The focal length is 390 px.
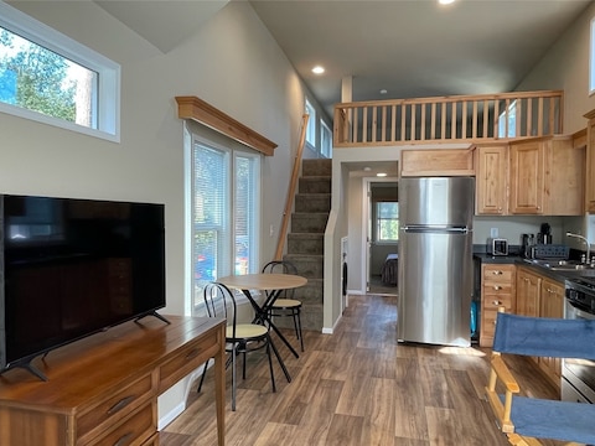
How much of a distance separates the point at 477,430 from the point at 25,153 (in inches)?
117

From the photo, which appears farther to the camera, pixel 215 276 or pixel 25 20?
pixel 215 276

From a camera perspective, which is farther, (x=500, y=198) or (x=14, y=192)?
(x=500, y=198)

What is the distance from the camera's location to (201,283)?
3549 millimetres

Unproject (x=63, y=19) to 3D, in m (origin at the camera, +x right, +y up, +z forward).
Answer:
(-1.11, 0.97, 1.84)

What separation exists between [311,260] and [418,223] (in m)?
1.48

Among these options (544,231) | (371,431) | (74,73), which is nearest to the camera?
(74,73)

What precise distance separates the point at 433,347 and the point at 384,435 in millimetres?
2036

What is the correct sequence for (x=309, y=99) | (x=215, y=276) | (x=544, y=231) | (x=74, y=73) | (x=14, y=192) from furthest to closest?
(x=309, y=99)
(x=544, y=231)
(x=215, y=276)
(x=74, y=73)
(x=14, y=192)

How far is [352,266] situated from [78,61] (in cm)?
581

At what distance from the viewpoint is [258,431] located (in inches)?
98.0

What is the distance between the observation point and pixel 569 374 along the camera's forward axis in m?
2.58

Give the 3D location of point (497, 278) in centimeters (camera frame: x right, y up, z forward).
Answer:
(213, -59, 412)

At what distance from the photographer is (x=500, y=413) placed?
68.4 inches

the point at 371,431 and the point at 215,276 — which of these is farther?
the point at 215,276

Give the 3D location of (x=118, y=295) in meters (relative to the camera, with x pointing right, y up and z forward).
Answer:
(-0.88, -0.36, 1.90)

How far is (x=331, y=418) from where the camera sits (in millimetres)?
2656

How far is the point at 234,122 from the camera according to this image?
349 centimetres

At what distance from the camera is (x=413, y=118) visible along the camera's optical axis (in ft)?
15.7

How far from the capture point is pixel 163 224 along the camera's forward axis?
7.62 ft

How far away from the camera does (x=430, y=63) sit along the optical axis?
19.1ft

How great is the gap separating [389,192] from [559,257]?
18.1 feet

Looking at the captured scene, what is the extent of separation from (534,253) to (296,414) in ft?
10.1
